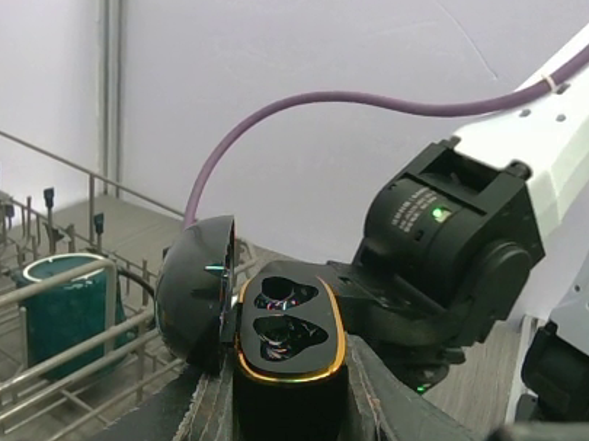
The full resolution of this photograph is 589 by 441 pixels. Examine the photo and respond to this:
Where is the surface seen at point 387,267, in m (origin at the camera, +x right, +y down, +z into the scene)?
(0.049, 0.025, 0.297)

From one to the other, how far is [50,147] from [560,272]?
0.772 metres

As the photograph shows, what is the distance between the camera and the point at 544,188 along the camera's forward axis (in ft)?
0.905

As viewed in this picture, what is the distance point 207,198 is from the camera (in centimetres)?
95.7

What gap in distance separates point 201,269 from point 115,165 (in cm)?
94.3

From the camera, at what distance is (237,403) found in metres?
0.117

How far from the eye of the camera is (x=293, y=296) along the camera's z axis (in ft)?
0.447

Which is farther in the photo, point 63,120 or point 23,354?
point 63,120

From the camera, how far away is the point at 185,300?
117mm

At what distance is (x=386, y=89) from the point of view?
0.788 m

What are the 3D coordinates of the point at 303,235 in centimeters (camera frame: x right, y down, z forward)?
(1.4, 2.4, 89.6)

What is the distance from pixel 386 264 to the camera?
0.297m

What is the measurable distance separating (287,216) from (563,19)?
0.454m

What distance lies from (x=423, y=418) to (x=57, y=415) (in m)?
0.474

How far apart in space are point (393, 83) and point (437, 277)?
1.843ft

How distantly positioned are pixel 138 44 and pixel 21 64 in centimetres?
19.2

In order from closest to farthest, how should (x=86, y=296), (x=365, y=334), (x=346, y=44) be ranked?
(x=365, y=334) → (x=86, y=296) → (x=346, y=44)

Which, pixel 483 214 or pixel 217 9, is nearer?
pixel 483 214

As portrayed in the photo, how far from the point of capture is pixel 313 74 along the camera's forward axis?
0.827 m

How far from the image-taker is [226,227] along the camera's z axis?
0.447 feet

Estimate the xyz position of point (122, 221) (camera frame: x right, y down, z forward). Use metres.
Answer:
(-0.266, 0.003, 0.891)

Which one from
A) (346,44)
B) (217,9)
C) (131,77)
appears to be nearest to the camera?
(346,44)

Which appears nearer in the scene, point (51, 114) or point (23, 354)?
point (23, 354)
